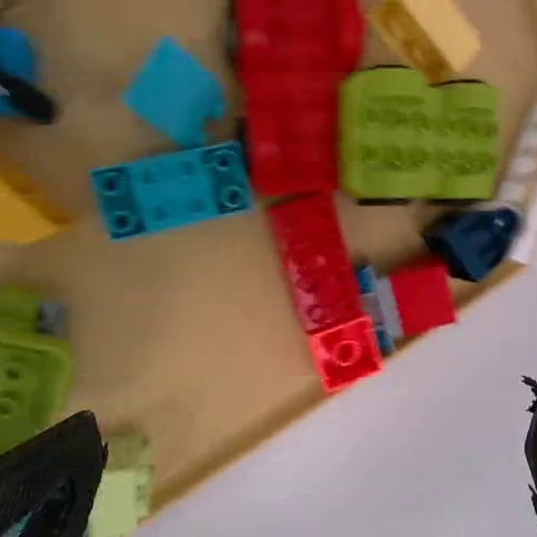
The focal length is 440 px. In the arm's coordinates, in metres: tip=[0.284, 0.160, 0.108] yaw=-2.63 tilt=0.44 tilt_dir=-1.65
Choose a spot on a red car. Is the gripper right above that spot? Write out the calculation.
Red car: at (297, 47)
Where the gripper would land: (247, 315)
Offset right in the image ≈ 0.021 m
Offset up in the image ≈ 0.123 m
Image right, in the arm's axes = (cos(yaw), sin(yaw)) = (cos(-2.63), sin(-2.63)) = (-0.872, -0.490)
Image up, in the arm's axes = (-sin(yaw), cos(yaw)) = (0.490, -0.872)
Move = offset right × image right + offset up × image up = 0.021 × (-0.872, -0.490) + 0.123 × (0.490, -0.872) = (0.042, -0.118) m
New position = tip + move = (0.284, 0.160) + (0.042, -0.118) = (0.326, 0.042) m
Distance to move = √(0.042² + (-0.118)²) = 0.125 m
Lined up (within 0.02 m)? 0.125 ≥ 0.02, so no
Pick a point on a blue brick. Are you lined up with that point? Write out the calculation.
Blue brick: at (154, 195)
Where the gripper would land: (247, 315)
Offset right in the image ≈ -0.042 m
Offset up in the image ≈ 0.059 m
Image right, in the arm's axes = (cos(yaw), sin(yaw)) = (cos(-2.63), sin(-2.63)) = (-0.872, -0.490)
Image up, in the arm's axes = (-sin(yaw), cos(yaw)) = (0.490, -0.872)
Move = offset right × image right + offset up × image up = -0.042 × (-0.872, -0.490) + 0.059 × (0.490, -0.872) = (0.066, -0.031) m
New position = tip + move = (0.284, 0.160) + (0.066, -0.031) = (0.350, 0.129) m
Distance to move = √(0.066² + (-0.031)²) = 0.073 m
Lined up (within 0.02 m)? 0.073 ≥ 0.02, so no
